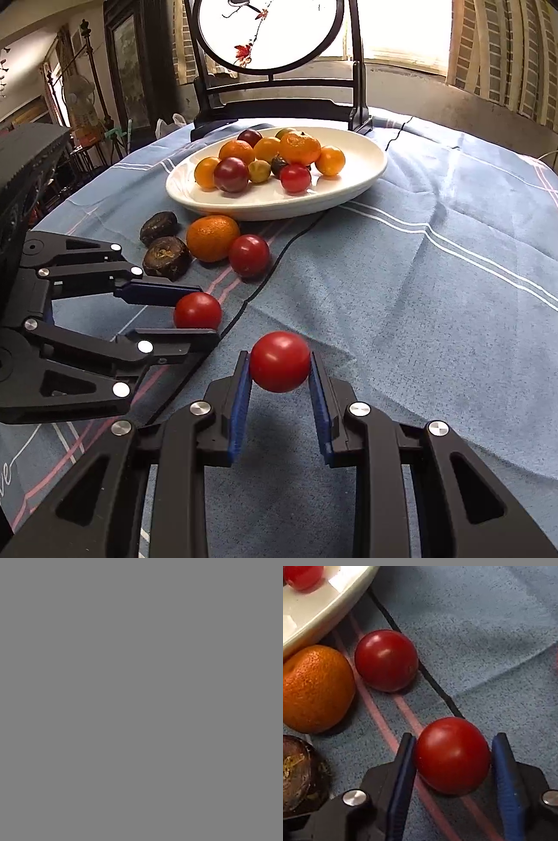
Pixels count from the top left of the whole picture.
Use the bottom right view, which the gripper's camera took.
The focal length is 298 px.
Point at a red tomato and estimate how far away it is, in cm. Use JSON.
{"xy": [452, 755], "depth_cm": 10.2}
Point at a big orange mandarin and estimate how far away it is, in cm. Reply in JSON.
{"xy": [312, 688], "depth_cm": 11.7}
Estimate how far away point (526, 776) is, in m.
0.09
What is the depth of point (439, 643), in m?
0.16
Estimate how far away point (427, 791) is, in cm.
11.9
